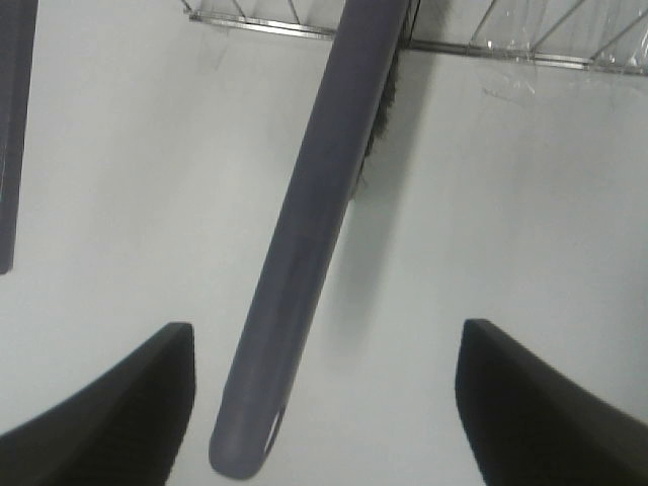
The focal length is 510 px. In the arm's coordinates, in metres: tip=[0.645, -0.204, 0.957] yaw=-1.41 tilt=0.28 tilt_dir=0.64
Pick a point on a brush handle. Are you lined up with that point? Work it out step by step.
Brush handle: at (331, 152)
Where the gripper would land: (360, 232)
Offset right in the picture ~ -0.008 m
Offset up in the picture ~ 0.051 m
Picture right, in the arm's axes = (cos(yaw), sin(yaw)) = (cos(-1.41), sin(-1.41)) = (0.160, -0.987)
Picture up, in the arm's axes = (-sin(yaw), cos(yaw)) = (0.987, 0.160)
Move = offset right * picture right + offset up * picture up = -0.008 * (0.160, -0.987) + 0.051 * (0.987, 0.160) = (0.049, 0.016) m
Goal = tip + move = (0.645, -0.204) + (0.049, 0.016) = (0.694, -0.188) m
Distance to move = sqrt(0.049**2 + 0.016**2) = 0.052 m
Lined up (within 0.02 m)? 0.052 >= 0.02, so no
